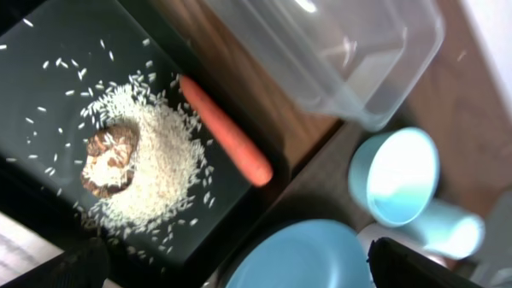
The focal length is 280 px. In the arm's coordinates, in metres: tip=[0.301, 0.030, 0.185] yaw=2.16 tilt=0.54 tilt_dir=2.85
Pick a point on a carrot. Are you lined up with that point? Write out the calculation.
Carrot: at (250, 161)
Where the gripper would land: (157, 168)
Offset right in the image ~ 0.089 m
Offset up in the image ~ 0.003 m
Image right, in the arm's axes = (cos(yaw), sin(yaw)) = (cos(2.16), sin(2.16)) = (-0.556, 0.831)
Image up, in the arm's axes = (-sin(yaw), cos(yaw)) = (-0.831, -0.556)
Move = offset right * image right + offset up * image up = 0.089 * (-0.556, 0.831) + 0.003 * (-0.831, -0.556) = (-0.052, 0.072) m
Goal = tip + move = (0.301, 0.030) + (-0.052, 0.072) = (0.249, 0.102) m
Length of the move = sqrt((-0.052)**2 + 0.072**2) = 0.089 m
Lined up (within 0.02 m)? 0.089 >= 0.02, so no
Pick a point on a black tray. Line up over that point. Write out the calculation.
Black tray: at (9, 85)
Where the gripper would land: (157, 168)
Offset right in the image ~ -0.110 m
Offset up in the image ~ 0.070 m
Image right, in the arm's axes = (cos(yaw), sin(yaw)) = (cos(2.16), sin(2.16)) = (-0.556, 0.831)
Image up, in the arm's axes = (-sin(yaw), cos(yaw)) = (-0.831, -0.556)
Move = offset right * image right + offset up * image up = -0.110 * (-0.556, 0.831) + 0.070 * (-0.831, -0.556) = (0.003, -0.130) m
Goal = tip + move = (0.301, 0.030) + (0.003, -0.130) = (0.304, -0.100) m
Length of the move = sqrt(0.003**2 + (-0.130)**2) = 0.130 m
Lined up before the move (within 0.02 m)? 0.130 >= 0.02, so no
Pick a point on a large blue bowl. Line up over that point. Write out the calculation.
Large blue bowl: at (303, 270)
Where the gripper would land: (157, 168)
Offset right in the image ~ 0.180 m
Offset up in the image ~ -0.146 m
Image right, in the arm's axes = (cos(yaw), sin(yaw)) = (cos(2.16), sin(2.16)) = (-0.556, 0.831)
Image up, in the arm's axes = (-sin(yaw), cos(yaw)) = (-0.831, -0.556)
Move = offset right * image right + offset up * image up = 0.180 * (-0.556, 0.831) + (-0.146) * (-0.831, -0.556) = (0.021, 0.231) m
Goal = tip + move = (0.301, 0.030) + (0.021, 0.231) = (0.322, 0.261) m
Length of the move = sqrt(0.021**2 + 0.231**2) = 0.232 m
Lined up before the move (within 0.02 m)? 0.232 >= 0.02, so no
